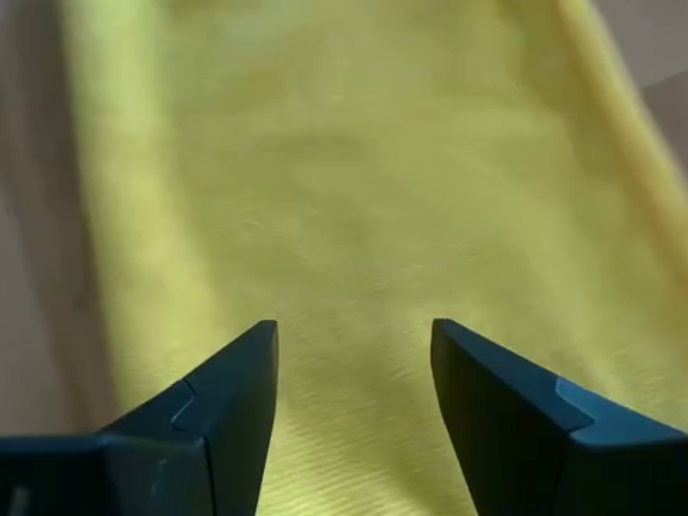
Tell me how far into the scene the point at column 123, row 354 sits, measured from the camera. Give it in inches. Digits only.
6.0
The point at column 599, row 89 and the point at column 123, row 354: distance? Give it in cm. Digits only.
19.8
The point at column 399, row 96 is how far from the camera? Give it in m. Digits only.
0.179
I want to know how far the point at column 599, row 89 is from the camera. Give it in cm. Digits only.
18.2
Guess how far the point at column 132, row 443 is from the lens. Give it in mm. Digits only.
38
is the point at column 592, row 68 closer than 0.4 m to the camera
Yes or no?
yes
